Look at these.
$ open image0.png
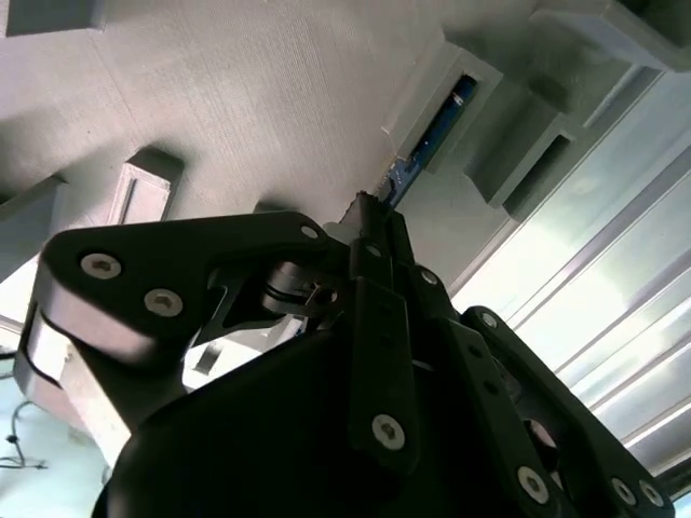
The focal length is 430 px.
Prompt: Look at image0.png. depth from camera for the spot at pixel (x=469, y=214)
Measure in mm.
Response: 168

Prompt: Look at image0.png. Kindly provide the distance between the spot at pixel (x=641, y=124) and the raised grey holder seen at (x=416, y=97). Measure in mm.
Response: 88

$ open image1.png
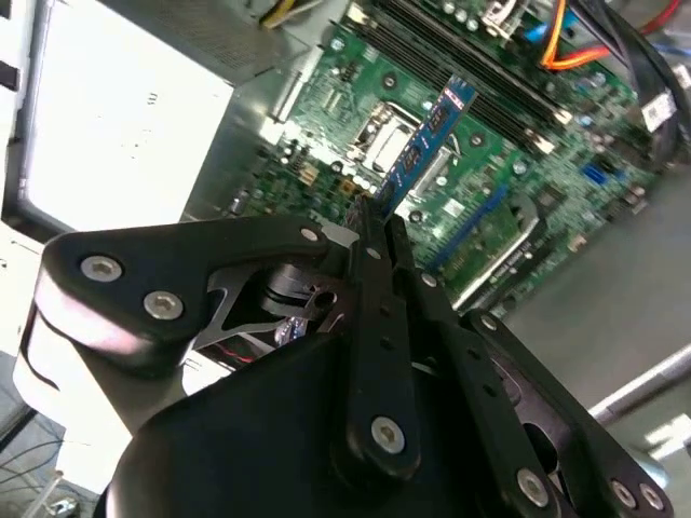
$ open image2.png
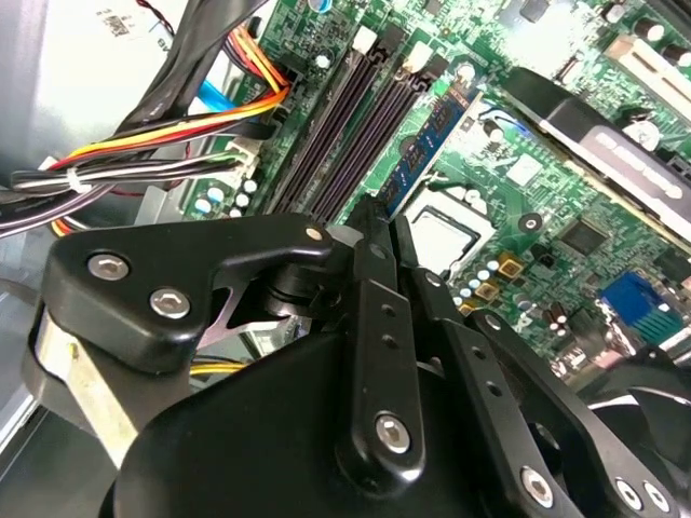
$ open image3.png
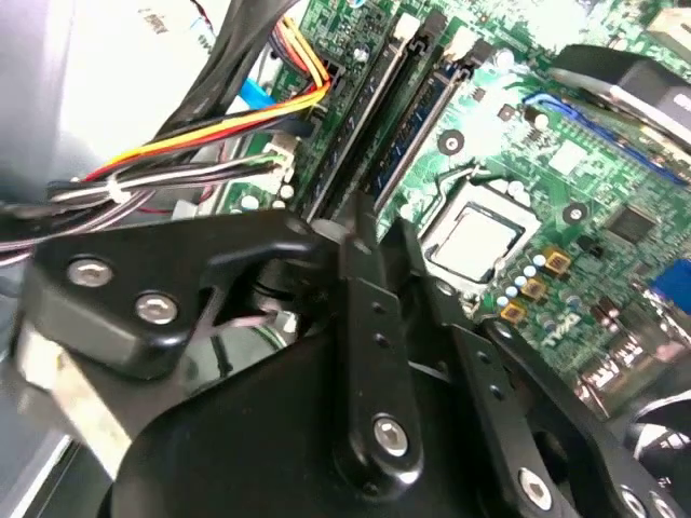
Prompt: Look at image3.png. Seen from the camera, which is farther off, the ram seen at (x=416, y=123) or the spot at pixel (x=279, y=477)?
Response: ram seen at (x=416, y=123)

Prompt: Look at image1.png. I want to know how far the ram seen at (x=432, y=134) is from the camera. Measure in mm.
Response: 148

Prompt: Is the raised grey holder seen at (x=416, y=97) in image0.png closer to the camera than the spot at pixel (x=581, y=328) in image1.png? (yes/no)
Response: yes

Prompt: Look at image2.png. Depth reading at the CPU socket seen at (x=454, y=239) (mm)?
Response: 221

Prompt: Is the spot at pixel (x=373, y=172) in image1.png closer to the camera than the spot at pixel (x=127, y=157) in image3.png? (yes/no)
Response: no

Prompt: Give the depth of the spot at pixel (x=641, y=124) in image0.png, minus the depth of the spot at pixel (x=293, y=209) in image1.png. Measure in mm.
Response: -205

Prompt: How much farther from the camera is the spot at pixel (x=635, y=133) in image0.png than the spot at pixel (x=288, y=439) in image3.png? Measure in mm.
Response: 92

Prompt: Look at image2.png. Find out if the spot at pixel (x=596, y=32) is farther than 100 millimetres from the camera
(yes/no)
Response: yes

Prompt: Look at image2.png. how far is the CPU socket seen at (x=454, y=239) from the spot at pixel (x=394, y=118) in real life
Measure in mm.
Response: 71

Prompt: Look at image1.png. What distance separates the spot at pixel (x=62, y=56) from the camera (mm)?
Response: 177

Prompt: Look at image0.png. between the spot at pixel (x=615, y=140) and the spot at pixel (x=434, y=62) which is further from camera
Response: spot at pixel (x=615, y=140)

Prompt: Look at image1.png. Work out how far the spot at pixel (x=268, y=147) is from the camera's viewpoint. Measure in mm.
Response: 337

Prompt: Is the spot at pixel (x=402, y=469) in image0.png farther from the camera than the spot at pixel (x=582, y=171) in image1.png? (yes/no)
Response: no

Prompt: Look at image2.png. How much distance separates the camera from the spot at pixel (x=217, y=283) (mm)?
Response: 91

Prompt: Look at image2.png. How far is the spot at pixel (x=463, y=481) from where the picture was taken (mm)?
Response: 71

